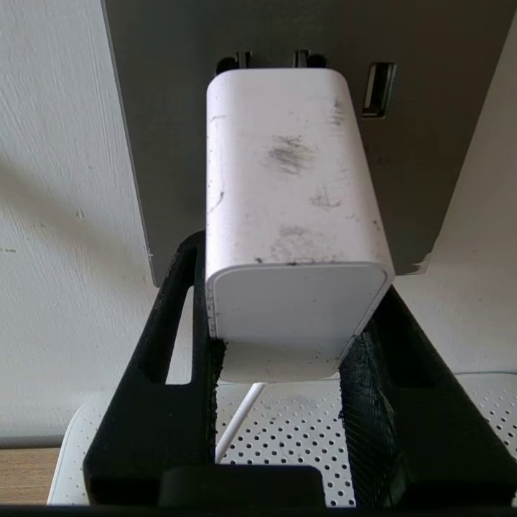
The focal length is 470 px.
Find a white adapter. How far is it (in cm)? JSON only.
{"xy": [299, 268], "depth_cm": 7.4}
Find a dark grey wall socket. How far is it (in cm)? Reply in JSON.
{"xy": [414, 51], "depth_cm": 10.2}
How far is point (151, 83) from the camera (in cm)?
10.5
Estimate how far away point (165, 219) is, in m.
0.13
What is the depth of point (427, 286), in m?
0.17
